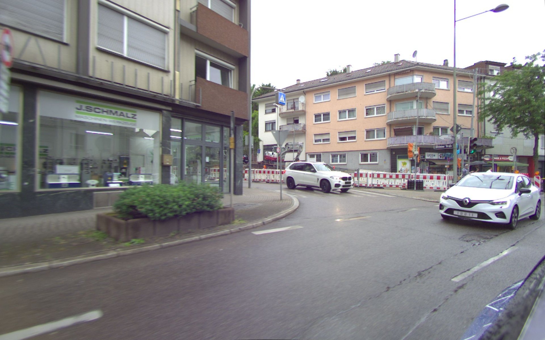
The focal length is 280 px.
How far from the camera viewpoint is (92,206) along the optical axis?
8.58 m

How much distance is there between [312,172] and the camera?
1677 cm

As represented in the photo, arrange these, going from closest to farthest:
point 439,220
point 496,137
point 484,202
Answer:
point 484,202 < point 439,220 < point 496,137

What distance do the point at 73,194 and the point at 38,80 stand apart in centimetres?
304

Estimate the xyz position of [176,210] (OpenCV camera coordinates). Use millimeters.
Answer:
(-1880, 865, 5715)

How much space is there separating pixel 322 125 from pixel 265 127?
1037 centimetres

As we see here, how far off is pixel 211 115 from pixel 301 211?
5.66 meters

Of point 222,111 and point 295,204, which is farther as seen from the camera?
point 222,111

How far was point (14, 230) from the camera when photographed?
5.86 m

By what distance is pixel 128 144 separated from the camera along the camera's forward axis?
15.8m

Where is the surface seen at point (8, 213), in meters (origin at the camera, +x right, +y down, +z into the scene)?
(-6.55, 1.13, 7.08)

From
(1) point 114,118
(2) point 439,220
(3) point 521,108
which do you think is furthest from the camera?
(3) point 521,108

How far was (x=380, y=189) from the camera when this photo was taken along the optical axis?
58.3 ft

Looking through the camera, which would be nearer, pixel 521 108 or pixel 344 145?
pixel 521 108

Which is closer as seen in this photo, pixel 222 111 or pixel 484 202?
pixel 484 202

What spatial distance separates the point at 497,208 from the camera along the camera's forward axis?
7.12m

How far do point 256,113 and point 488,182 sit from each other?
42652mm

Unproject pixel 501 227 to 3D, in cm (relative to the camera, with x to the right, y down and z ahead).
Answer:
(602, 151, 728)

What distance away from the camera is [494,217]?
23.4ft

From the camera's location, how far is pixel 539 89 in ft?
79.2

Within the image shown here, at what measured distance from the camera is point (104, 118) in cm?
890

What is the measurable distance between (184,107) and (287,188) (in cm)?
911

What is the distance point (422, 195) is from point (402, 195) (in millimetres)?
1005
